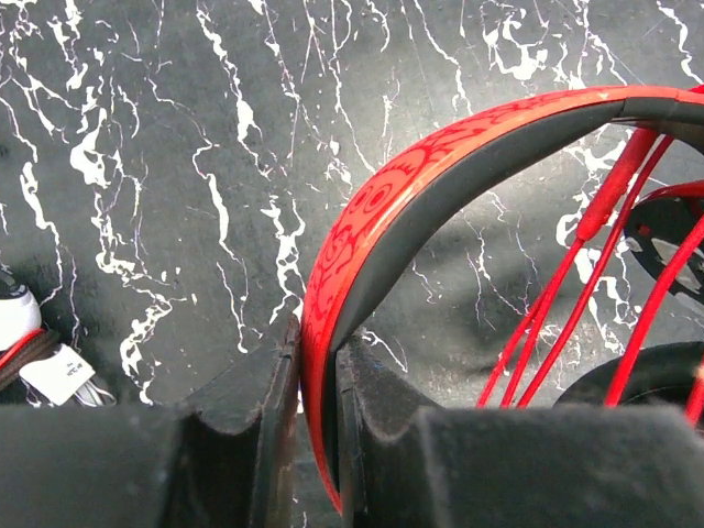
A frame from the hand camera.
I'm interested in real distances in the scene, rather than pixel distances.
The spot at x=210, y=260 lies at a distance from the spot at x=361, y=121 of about 144 mm.
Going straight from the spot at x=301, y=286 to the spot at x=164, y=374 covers 123 mm.
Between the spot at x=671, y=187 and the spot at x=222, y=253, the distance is 266 mm.
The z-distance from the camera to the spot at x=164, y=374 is 343 mm.
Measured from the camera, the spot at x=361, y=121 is 327 mm away.
